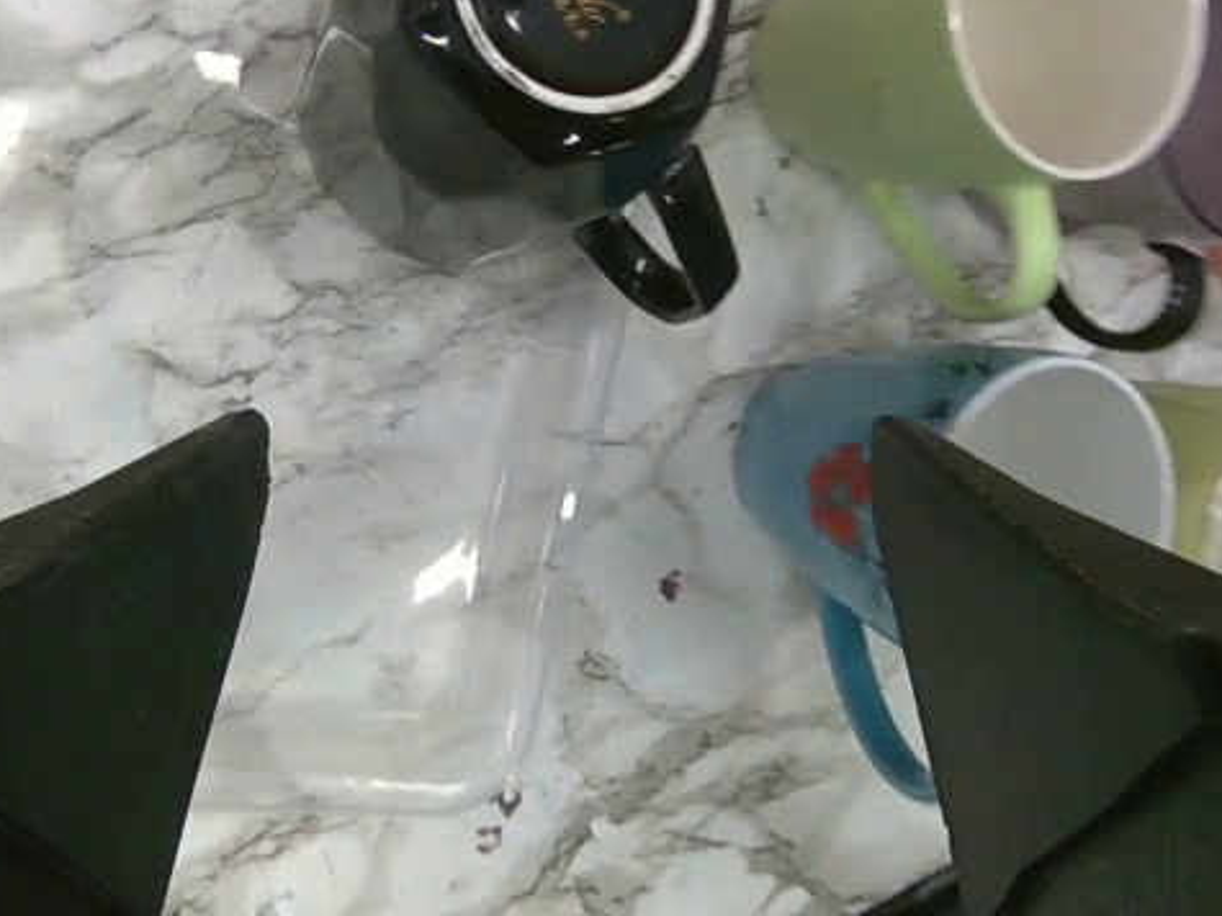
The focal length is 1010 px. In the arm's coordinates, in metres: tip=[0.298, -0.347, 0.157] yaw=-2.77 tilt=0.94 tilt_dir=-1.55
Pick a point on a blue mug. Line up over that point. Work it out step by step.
Blue mug: pixel (1043, 415)
Going straight down, the gripper lands at: (375, 374)
Error right in the image: about 0.153 m
Error up in the image: about -0.010 m
Image right, in the arm's axes = (cos(yaw), sin(yaw)) = (cos(-2.77), sin(-2.77)) = (-0.932, -0.363)
Image up, in the arm's axes = (-sin(yaw), cos(yaw)) = (0.363, -0.932)
Move = error right * image right + error up * image up = 0.153 * (-0.932, -0.363) + (-0.010) * (0.363, -0.932) = (-0.146, -0.046) m
Goal = tip + move = (0.298, -0.347) + (-0.146, -0.046) = (0.152, -0.393) m
Distance to move = sqrt((-0.146)^2 + (-0.046)^2) = 0.153 m
Lined up already (within 0.02 m)? 0.153 >= 0.02, so no
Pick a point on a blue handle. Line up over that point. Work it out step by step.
Blue handle: pixel (870, 716)
Going straight down, the gripper lands at: (375, 374)
Error right in the image: about 0.127 m
Error up in the image: about -0.097 m
Image right, in the arm's axes = (cos(yaw), sin(yaw)) = (cos(-2.77), sin(-2.77)) = (-0.932, -0.363)
Image up, in the arm's axes = (-sin(yaw), cos(yaw)) = (0.363, -0.932)
Move = error right * image right + error up * image up = 0.127 * (-0.932, -0.363) + (-0.097) * (0.363, -0.932) = (-0.154, 0.044) m
Goal = tip + move = (0.298, -0.347) + (-0.154, 0.044) = (0.144, -0.303) m
Distance to move = sqrt((-0.154)^2 + 0.044^2) = 0.160 m
Lined up already (within 0.02 m)? 0.160 >= 0.02, so no
